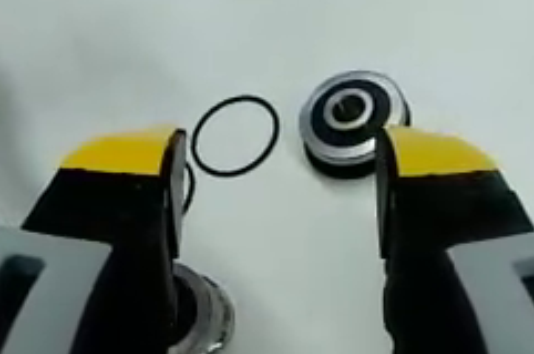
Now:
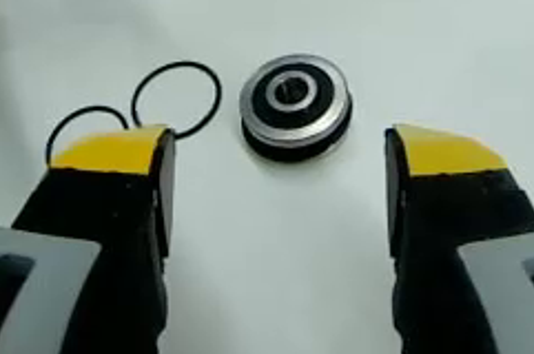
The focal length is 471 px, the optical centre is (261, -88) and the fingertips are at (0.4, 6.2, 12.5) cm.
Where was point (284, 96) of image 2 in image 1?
[342, 114]
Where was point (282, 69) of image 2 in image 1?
[336, 89]
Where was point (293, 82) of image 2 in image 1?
[349, 100]
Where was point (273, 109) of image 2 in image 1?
[333, 129]
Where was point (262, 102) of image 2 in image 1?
[321, 124]
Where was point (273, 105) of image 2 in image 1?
[332, 124]
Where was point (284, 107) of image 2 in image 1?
[343, 125]
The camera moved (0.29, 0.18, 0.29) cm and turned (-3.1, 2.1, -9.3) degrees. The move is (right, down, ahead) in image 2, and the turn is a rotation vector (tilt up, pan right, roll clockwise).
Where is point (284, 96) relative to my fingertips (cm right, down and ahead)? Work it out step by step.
Same point in image 1: (342, 114)
Lens distortion: too large to triangulate
Depth by eye ≈ 16.5 cm
Right of the camera ≈ 0.8 cm
Down from the camera ≈ 6.8 cm
Offset = (right, down, depth) − fingertips = (0.8, 6.8, 16.5) − (0.4, 6.2, 12.5) = (0.4, 0.6, 4.0) cm
Would closing now pinch that exact spot? no
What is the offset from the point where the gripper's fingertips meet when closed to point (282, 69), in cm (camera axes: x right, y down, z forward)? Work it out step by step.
Same point in image 1: (336, 89)
Lens distortion: too large to triangulate
Depth by eye ≈ 17.7 cm
Right of the camera ≈ 0.8 cm
Down from the camera ≈ 6.2 cm
Offset = (right, down, depth) − fingertips = (0.8, 6.2, 17.7) − (0.4, 6.2, 12.5) = (0.4, 0.0, 5.2) cm
Would closing now pinch that exact spot? no
